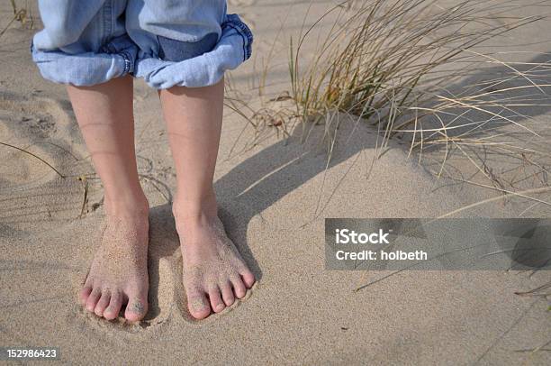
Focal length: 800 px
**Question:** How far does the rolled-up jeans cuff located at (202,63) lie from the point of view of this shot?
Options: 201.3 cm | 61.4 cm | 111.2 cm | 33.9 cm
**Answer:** 111.2 cm

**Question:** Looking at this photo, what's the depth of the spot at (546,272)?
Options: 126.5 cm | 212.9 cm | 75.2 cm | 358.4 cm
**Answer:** 126.5 cm

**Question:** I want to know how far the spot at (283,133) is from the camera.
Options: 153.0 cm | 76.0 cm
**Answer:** 153.0 cm

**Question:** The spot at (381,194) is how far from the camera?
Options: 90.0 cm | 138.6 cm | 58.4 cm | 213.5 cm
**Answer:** 138.6 cm

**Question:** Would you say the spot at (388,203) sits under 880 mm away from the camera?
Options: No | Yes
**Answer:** No

